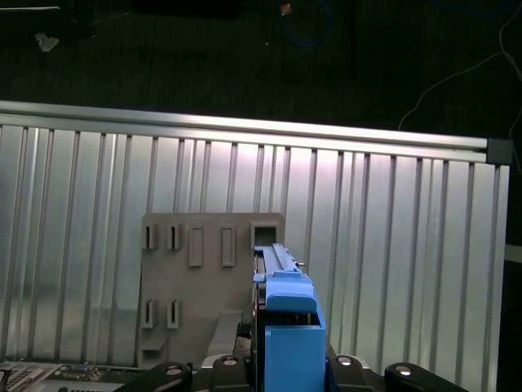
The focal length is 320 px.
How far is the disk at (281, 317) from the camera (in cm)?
11.4
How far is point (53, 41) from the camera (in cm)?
132.8
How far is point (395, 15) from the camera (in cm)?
132.5
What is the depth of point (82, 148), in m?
0.48
